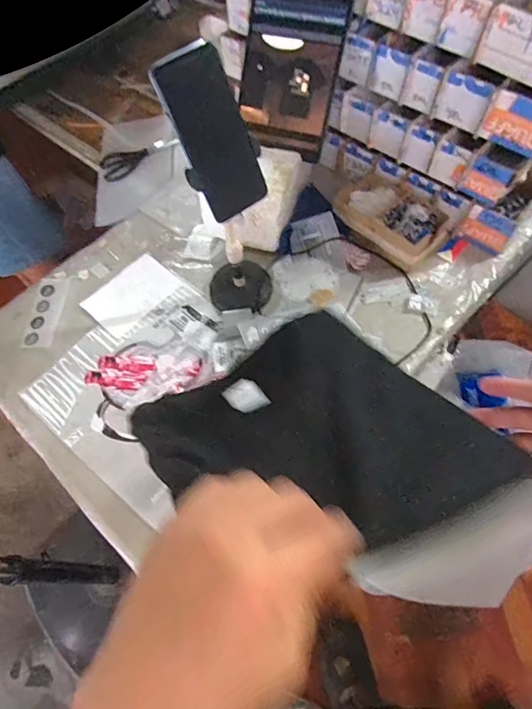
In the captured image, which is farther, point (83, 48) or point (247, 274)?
point (83, 48)

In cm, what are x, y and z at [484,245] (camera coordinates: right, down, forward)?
(39.2, -19.6, 79.8)

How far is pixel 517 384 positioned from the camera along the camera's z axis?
399mm

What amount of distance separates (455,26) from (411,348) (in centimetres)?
46.7

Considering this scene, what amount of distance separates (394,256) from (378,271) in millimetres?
37

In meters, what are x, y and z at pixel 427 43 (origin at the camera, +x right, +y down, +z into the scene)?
(0.251, -0.485, 0.692)

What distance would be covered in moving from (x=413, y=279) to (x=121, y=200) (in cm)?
60.5

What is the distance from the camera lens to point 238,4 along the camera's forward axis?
829mm

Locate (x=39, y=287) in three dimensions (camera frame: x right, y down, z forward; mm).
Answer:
(-406, -121, 796)

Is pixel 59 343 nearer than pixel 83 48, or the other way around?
pixel 59 343

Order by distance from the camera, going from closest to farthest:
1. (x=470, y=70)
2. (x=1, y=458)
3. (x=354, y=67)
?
(x=470, y=70), (x=354, y=67), (x=1, y=458)

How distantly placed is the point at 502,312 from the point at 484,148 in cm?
108.7

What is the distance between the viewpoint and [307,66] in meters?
0.729

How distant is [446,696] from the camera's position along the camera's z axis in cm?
112.3

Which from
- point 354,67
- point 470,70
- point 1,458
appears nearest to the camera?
point 470,70

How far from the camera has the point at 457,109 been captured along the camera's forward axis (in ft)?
2.232

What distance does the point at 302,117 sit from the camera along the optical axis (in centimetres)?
76.7

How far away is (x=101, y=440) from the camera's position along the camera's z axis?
661 mm

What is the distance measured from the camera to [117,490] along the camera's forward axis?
2.046ft

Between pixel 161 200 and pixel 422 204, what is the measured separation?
0.502 m

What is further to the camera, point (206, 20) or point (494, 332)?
point (494, 332)

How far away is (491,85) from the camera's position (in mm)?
628

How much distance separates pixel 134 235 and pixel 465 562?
822 millimetres
